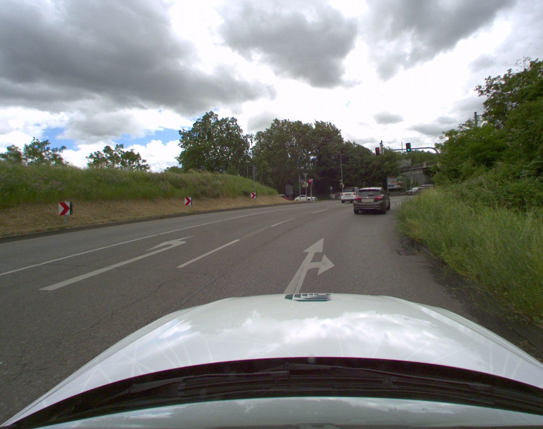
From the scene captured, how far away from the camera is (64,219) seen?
43.9 feet

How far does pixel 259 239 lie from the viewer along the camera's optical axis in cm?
865

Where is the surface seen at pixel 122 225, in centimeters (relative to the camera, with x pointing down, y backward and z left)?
(42, -1328, 643)

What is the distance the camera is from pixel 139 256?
6.93 meters

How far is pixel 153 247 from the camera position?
796 cm

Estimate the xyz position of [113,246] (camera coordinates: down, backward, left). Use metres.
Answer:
(0.80, -8.29, 4.21)

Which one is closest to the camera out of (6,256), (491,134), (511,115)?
(6,256)

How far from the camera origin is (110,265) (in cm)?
627

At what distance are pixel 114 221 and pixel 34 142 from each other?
1092 inches

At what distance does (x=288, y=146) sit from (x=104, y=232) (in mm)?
58806

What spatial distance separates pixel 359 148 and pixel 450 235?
196ft

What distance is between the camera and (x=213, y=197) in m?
24.9

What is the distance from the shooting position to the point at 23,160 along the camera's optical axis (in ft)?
101

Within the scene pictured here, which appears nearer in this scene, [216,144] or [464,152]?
[464,152]

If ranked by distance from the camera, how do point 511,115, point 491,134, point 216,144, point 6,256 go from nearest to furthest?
point 6,256
point 511,115
point 491,134
point 216,144

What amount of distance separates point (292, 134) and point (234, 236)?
6118 centimetres

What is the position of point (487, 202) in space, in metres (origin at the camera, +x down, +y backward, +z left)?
(-0.36, -8.10, -6.85)

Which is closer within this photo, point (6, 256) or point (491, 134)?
point (6, 256)

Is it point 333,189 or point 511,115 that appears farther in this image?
point 333,189

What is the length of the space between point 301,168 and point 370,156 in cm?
1564

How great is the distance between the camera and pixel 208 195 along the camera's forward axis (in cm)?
2428

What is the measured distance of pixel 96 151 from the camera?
39.0 m

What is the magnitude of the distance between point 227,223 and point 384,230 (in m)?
6.77
